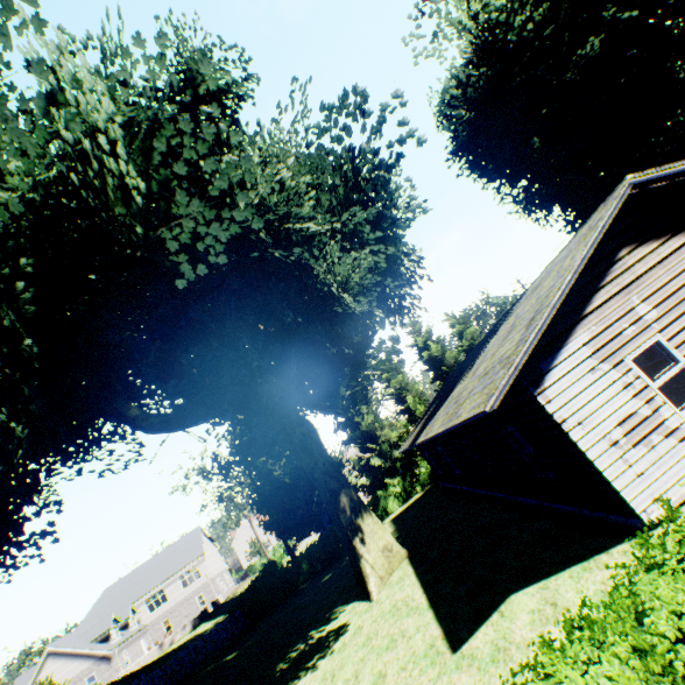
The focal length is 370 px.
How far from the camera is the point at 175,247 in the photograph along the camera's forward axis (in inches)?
323

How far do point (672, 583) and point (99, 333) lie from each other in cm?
1617

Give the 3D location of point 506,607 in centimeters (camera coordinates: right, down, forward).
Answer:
(350, 567, 782)

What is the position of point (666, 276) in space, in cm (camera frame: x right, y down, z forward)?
(753, -151, 867)

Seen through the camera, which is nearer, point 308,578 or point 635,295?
point 635,295

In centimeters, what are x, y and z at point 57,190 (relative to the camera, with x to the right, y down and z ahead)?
(-703, -374, 932)

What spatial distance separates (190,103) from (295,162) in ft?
10.2

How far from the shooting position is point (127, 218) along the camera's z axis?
313 inches

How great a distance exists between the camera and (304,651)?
44.7ft

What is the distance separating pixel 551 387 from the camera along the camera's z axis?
800 centimetres

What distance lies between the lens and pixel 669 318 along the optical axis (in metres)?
8.34

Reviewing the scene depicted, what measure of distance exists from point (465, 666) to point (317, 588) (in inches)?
716

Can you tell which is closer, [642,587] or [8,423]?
[642,587]

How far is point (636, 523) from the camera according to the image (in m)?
7.16

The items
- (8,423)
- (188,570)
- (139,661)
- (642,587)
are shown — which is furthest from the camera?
(188,570)

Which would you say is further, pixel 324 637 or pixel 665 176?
pixel 324 637

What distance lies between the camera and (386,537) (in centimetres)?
1597

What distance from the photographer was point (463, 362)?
72.4ft

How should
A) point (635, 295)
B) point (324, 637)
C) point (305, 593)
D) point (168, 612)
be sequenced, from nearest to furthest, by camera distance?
point (635, 295)
point (324, 637)
point (305, 593)
point (168, 612)

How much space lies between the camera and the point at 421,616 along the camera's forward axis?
10015mm

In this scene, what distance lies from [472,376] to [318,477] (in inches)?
334

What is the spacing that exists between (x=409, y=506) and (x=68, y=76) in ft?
93.9

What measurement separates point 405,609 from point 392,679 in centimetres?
307
